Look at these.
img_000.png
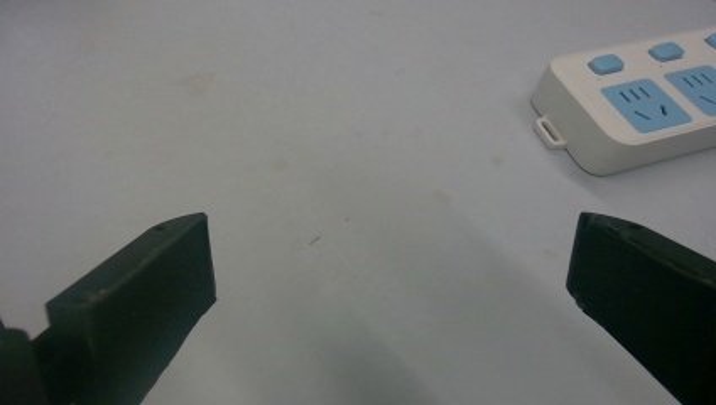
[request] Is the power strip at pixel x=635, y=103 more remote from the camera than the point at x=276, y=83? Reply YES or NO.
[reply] NO
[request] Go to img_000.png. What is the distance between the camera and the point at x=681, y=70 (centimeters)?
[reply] 21.0
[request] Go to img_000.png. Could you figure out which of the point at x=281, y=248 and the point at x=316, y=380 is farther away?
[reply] point at x=281, y=248
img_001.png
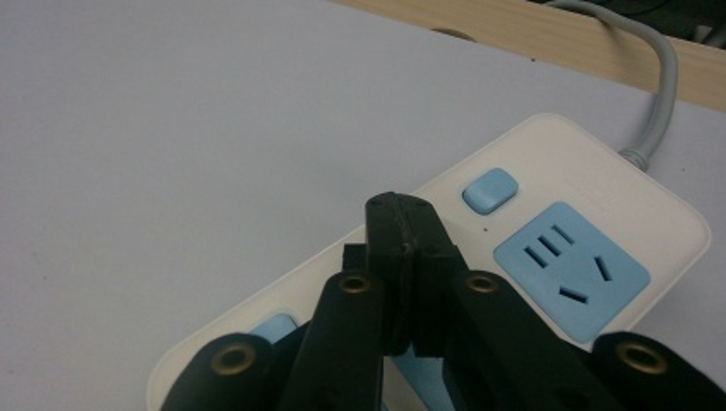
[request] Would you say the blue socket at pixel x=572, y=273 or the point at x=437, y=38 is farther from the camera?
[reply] point at x=437, y=38
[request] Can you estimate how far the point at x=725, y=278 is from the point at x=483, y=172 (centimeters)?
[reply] 10.2
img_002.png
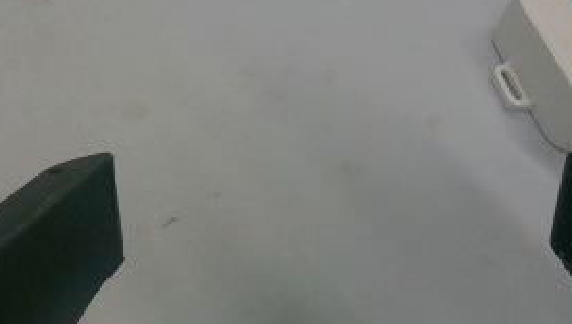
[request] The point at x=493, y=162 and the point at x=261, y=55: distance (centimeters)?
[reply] 10.8
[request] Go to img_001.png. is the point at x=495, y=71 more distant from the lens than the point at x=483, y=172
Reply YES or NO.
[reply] YES
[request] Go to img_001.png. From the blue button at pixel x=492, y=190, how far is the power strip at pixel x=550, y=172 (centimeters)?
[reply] 2.4
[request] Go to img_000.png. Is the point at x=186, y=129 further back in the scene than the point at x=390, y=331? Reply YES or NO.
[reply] YES
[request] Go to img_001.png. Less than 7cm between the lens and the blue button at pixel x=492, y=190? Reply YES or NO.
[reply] NO
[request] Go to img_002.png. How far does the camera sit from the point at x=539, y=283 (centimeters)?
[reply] 16.1
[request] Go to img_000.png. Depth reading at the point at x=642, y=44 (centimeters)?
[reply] 22.3
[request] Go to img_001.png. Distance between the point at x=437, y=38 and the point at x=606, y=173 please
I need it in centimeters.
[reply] 13.1
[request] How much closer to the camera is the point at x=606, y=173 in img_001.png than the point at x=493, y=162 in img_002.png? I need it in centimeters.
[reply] 5.4
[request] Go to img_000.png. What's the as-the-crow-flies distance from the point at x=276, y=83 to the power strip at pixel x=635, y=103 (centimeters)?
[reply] 20.8
